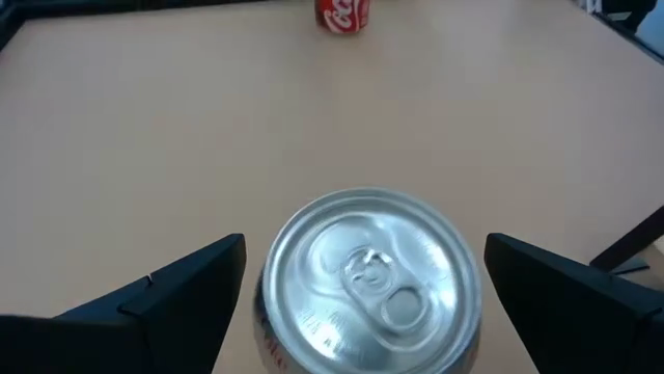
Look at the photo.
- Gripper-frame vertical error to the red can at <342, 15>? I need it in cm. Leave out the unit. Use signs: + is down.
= -12
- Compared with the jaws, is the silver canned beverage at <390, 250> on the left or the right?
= right
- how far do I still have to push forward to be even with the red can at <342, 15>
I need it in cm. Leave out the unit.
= 35
